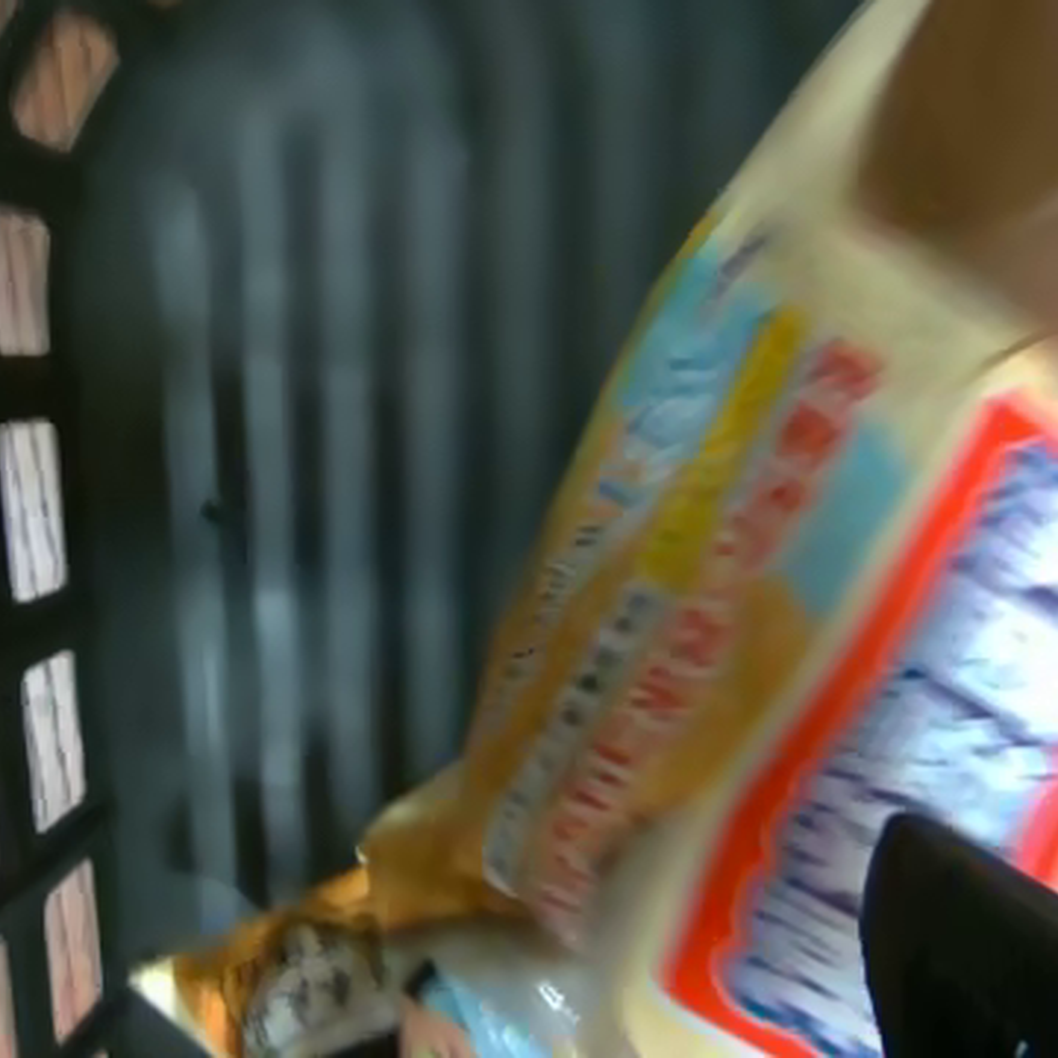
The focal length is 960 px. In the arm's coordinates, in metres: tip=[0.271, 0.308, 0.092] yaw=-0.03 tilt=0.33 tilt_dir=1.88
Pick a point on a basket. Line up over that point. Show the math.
Basket: at (271, 468)
Where the gripper would land: (432, 671)
Error right in the picture ≈ -0.027 m
Error up in the picture ≈ 0.034 m
Picture right, in the arm's axes = (cos(yaw), sin(yaw)) = (cos(-0.03), sin(-0.03)) = (1.000, -0.030)
Picture up, in the arm's axes = (-sin(yaw), cos(yaw)) = (0.030, 1.000)
Move = error right * picture right + error up * picture up = -0.027 * (1.000, -0.030) + 0.034 * (0.030, 1.000) = (-0.026, 0.035) m
Target = tip + move = (0.271, 0.308) + (-0.026, 0.035) = (0.245, 0.343) m
Distance to move = sqrt((-0.026)^2 + 0.035^2) = 0.044 m
Lined up before the move (within 0.02 m)? 0.044 >= 0.02, so no
